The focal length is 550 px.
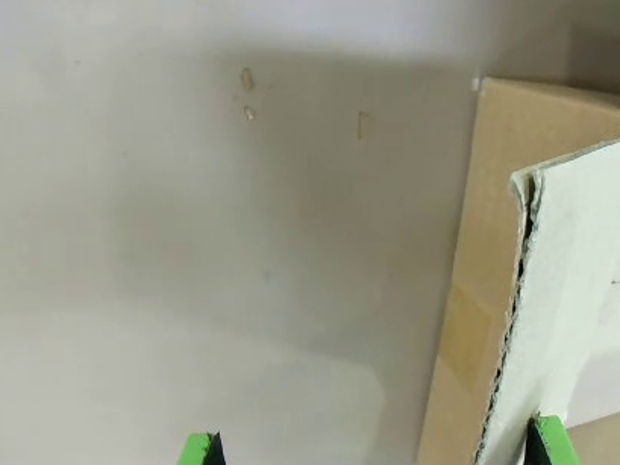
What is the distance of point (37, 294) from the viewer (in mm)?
234

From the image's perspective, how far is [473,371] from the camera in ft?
0.884

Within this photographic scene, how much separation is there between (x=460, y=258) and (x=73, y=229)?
0.632ft

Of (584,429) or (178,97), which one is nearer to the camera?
(178,97)

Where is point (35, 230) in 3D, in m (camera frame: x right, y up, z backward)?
(-0.122, 0.002, -0.225)

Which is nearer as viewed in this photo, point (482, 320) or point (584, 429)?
point (482, 320)

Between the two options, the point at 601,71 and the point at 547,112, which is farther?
the point at 601,71

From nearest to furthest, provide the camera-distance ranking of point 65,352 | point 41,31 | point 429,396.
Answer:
point 41,31
point 65,352
point 429,396

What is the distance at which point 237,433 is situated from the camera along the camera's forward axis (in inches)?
11.47

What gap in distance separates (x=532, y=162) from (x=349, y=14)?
0.337 ft

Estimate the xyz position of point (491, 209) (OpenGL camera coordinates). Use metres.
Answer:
(0.087, 0.012, -0.255)

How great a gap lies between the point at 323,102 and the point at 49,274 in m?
0.147

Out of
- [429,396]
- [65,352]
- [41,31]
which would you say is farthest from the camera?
[429,396]

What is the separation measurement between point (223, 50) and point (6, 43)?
3.65 inches

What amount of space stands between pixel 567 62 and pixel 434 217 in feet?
0.376

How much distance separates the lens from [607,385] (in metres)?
0.367

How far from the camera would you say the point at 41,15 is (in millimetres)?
196

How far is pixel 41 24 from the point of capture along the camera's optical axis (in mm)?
197

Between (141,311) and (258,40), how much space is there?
0.135 m

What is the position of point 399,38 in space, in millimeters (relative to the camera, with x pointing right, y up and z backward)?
(40, 89, -240)

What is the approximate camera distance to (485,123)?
25.5cm

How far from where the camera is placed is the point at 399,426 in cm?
32.2

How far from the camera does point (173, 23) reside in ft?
0.697
